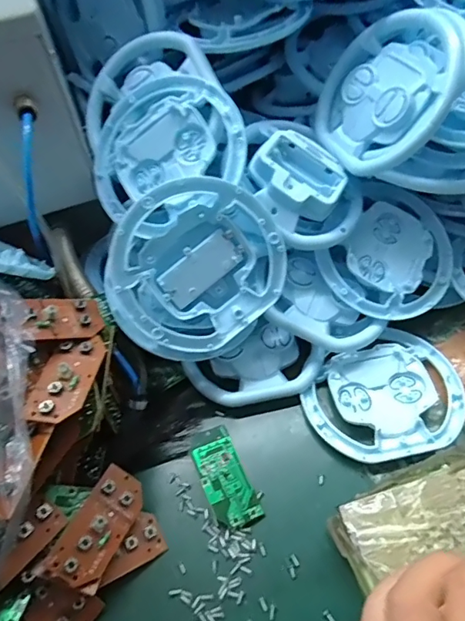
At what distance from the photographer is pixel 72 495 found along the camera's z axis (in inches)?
10.48

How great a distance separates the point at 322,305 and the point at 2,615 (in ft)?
0.848

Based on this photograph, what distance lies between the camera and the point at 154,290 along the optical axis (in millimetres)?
293

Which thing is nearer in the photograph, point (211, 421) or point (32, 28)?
point (32, 28)

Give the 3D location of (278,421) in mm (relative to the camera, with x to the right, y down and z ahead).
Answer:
(31, 75, 318)

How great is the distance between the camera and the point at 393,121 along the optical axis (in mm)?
297

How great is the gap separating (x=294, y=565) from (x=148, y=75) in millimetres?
323

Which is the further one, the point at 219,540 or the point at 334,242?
the point at 334,242

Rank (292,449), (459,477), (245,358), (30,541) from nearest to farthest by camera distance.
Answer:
(30,541), (459,477), (292,449), (245,358)

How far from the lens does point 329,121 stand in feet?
1.129

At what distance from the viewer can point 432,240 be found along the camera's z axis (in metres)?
0.352

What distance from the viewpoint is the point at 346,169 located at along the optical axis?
324 mm

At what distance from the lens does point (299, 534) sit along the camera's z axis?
0.275 meters

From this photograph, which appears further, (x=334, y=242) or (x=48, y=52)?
(x=334, y=242)

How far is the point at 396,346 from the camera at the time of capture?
34.0cm

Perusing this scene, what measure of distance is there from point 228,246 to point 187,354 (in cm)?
7.4

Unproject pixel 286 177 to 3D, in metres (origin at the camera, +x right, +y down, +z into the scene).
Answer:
(0.036, -0.088, 0.311)

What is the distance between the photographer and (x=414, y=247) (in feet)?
1.148

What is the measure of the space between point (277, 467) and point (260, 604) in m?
0.076

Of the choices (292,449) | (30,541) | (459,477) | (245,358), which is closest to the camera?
(30,541)

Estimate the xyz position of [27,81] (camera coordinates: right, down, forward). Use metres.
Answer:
(-0.118, -0.132, 0.270)

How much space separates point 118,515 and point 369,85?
0.312 m

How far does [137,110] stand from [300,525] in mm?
286
